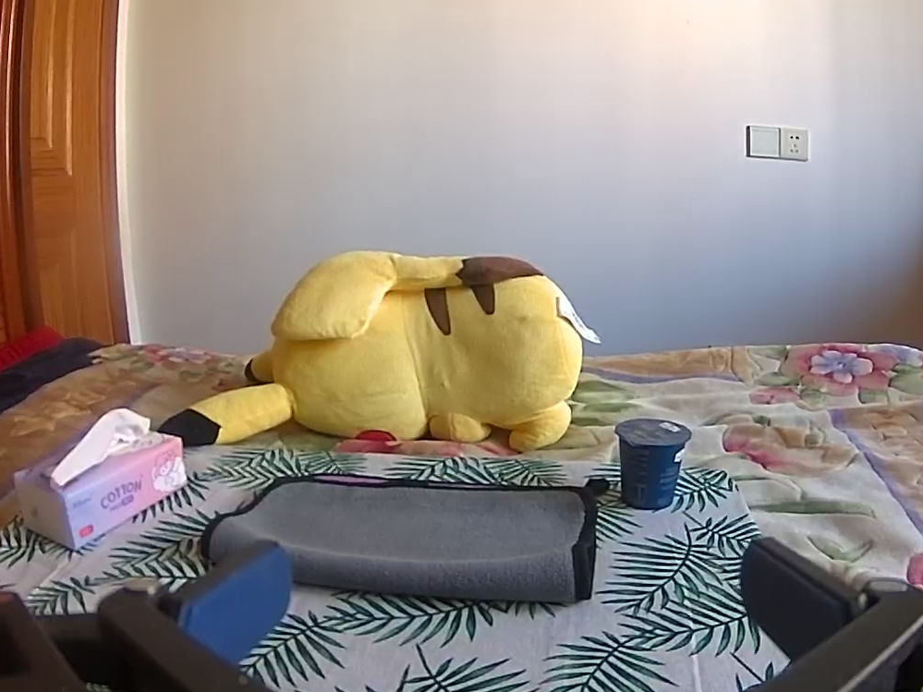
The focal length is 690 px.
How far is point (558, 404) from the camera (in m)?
0.820
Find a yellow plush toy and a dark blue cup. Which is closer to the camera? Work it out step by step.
Yellow plush toy: pixel (405, 347), depth ≈ 79.7 cm
Dark blue cup: pixel (651, 447), depth ≈ 57.9 cm
Depths: 57.9 < 79.7
Closer: dark blue cup
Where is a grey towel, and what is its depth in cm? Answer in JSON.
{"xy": [354, 535], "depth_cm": 52.6}
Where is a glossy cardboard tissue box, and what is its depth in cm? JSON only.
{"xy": [71, 514], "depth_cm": 47.4}
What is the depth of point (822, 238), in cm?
168.1
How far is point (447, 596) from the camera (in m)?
0.459
